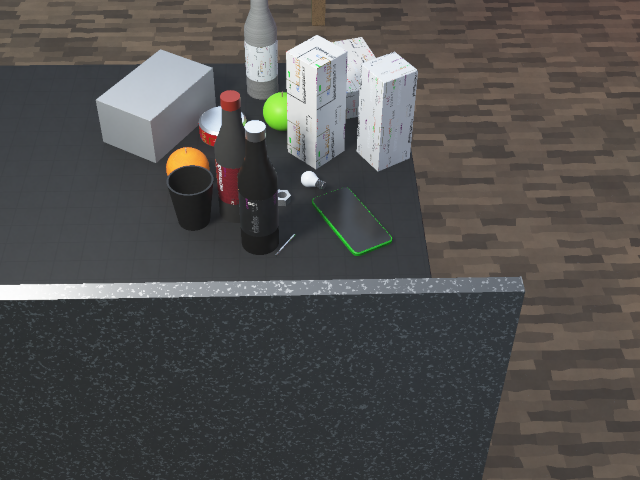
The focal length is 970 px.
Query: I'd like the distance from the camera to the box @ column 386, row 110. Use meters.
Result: approx. 1.59 m
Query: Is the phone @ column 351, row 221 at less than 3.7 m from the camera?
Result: yes
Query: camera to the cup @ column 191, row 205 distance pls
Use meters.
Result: approx. 1.52 m
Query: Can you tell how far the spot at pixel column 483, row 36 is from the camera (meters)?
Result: approx. 3.43 m
